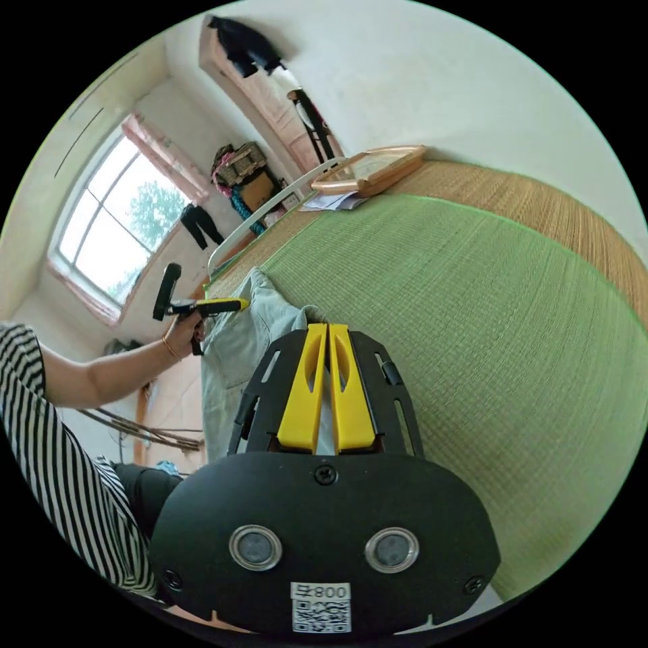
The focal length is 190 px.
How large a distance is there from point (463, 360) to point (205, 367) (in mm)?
619

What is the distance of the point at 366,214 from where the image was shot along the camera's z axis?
541 mm

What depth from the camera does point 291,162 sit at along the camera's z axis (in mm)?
1709

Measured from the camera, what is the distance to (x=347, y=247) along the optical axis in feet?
1.635

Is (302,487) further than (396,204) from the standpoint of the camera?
No

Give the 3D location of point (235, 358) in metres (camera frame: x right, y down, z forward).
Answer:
(-0.238, 0.072, 0.461)

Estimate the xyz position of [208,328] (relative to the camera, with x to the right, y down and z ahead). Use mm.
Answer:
(-402, -7, 575)

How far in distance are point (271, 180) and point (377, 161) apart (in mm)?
2276

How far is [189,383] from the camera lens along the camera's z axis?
6.466ft

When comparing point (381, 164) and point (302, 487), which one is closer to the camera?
point (302, 487)

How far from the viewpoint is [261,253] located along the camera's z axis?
0.789m

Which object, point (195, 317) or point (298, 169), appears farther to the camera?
point (298, 169)

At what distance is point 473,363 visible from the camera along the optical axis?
0.224 metres

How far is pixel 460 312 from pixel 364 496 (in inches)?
12.52

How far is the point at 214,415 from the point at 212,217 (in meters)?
3.517

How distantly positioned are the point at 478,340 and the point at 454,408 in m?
0.107

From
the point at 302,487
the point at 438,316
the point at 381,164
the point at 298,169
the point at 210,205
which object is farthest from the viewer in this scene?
the point at 210,205

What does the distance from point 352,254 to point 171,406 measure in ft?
9.758

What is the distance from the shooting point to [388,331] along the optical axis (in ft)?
1.054

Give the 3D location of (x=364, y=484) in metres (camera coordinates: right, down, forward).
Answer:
(0.011, 0.043, 0.043)

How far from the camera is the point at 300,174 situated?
6.042ft

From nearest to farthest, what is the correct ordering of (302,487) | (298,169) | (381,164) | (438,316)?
(302,487) < (438,316) < (381,164) < (298,169)

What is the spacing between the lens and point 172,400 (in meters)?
2.030
